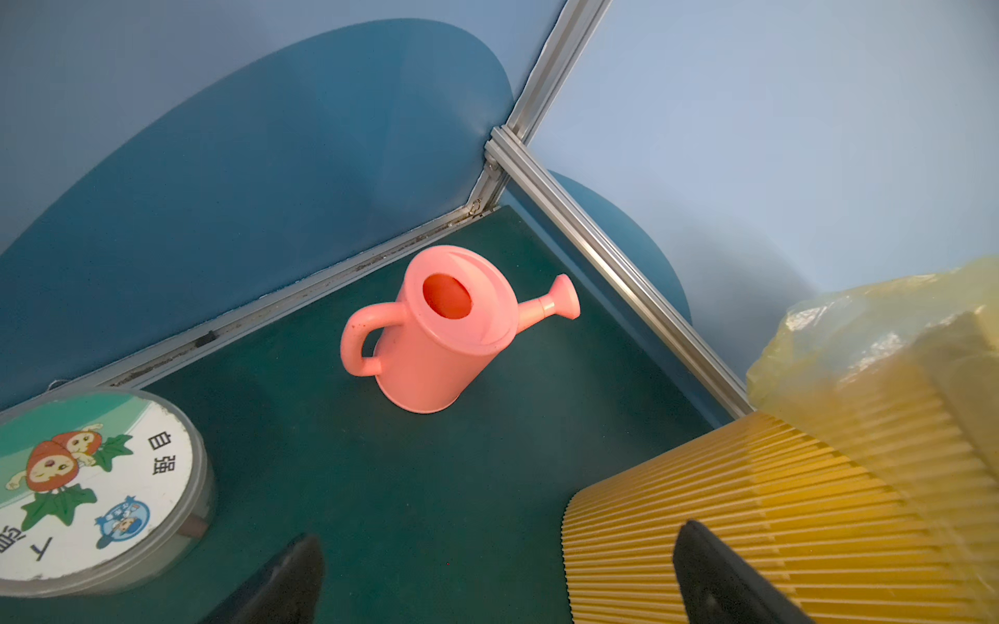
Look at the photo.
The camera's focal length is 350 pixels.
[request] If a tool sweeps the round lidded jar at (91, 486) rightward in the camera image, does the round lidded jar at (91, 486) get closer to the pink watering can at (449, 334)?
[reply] yes
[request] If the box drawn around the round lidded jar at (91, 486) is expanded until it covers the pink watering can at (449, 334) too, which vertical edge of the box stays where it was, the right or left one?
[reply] left
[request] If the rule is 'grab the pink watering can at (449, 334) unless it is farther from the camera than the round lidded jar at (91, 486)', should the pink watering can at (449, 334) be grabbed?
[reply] no
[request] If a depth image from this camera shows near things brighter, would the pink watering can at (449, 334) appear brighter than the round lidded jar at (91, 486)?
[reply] no
